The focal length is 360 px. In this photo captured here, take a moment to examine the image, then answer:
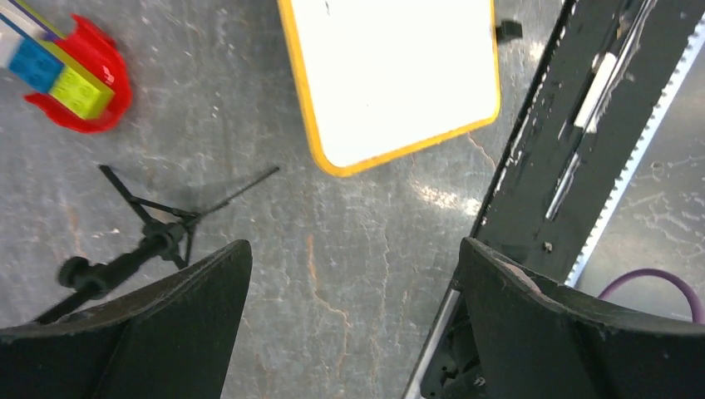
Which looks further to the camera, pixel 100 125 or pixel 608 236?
pixel 608 236

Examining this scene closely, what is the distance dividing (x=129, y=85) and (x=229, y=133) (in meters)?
0.103

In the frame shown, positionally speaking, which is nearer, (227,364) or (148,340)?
(148,340)

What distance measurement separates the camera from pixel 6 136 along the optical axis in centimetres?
37.2

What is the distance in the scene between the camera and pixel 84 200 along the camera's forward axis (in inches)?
15.33

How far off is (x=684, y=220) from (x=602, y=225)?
0.278 ft

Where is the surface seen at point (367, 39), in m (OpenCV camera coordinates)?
(0.006, -0.098, 0.219)

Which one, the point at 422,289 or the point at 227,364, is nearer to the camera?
the point at 227,364

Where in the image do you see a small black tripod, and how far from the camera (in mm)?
[159, 237], 320 mm

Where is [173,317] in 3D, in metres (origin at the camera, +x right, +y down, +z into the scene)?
(-0.044, 0.028, 0.085)

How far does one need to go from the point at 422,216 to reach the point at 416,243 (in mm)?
32

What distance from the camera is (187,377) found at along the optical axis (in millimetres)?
93

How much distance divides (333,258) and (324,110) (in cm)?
23.0

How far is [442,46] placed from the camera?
0.875 feet

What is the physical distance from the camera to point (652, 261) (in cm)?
39.0

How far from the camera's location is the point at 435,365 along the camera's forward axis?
43.1cm

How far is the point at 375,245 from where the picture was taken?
0.396 m

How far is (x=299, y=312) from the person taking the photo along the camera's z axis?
422 millimetres
